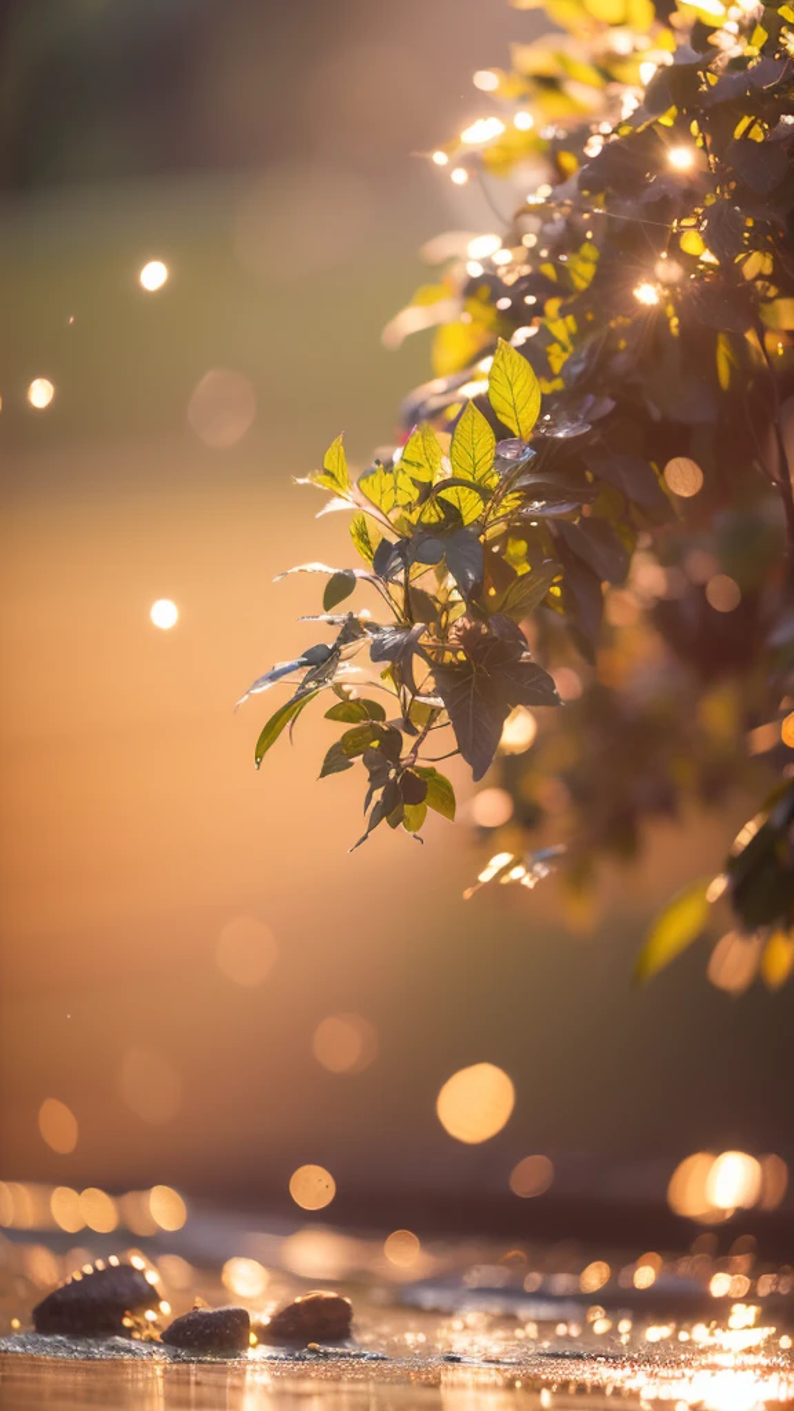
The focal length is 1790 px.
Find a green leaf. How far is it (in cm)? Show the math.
Pixel: (674, 930)
Endpoints: (636, 983), (710, 879)
Apparent size = √((710 − 636)² + (983 − 879)²) = 128 px
True size ≈ 5.7 cm
Depth = focal length × true size ÷ apparent size = 1790 × 5.7 ÷ 128 = 79.7 cm
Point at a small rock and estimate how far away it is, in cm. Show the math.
Pixel: (95, 1302)
Endpoints: (33, 1320), (150, 1286)
Apparent size = √((150 − 33)² + (1320 − 1286)²) = 122 px
True size ≈ 5.8 cm
Depth = focal length × true size ÷ apparent size = 1790 × 5.8 ÷ 122 = 85.1 cm
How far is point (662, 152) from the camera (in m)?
0.692
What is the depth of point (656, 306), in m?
0.707
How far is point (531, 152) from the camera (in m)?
0.819
